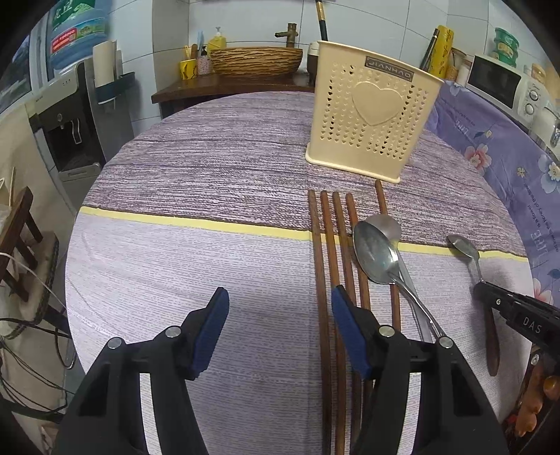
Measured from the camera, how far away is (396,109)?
17.9 cm

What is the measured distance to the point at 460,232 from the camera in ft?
0.679

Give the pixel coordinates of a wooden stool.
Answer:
(13, 226)

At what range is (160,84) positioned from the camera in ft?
2.064

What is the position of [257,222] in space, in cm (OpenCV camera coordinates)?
(-2.0, -1.1, 19.3)

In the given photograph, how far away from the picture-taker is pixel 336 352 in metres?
0.125

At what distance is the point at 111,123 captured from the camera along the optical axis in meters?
0.564

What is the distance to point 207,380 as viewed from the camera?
0.350 ft

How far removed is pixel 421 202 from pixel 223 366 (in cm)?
28.1

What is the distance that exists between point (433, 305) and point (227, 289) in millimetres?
174

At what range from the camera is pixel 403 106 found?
0.175m

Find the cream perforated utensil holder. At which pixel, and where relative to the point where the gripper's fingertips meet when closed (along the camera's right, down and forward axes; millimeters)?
[372, 115], offset (102, -165, 63)

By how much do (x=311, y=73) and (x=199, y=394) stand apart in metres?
0.879

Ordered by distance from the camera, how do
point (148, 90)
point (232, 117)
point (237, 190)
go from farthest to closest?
point (148, 90), point (232, 117), point (237, 190)

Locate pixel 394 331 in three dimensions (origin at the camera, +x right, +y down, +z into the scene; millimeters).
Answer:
(46, 40, 72)

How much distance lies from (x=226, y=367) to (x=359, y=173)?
255 mm

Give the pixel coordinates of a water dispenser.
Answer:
(70, 115)

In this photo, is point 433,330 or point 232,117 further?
point 232,117

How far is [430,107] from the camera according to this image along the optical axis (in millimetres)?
162

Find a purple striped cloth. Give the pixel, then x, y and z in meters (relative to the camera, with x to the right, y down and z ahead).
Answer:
(210, 168), at (-0.086, -0.082, 0.245)
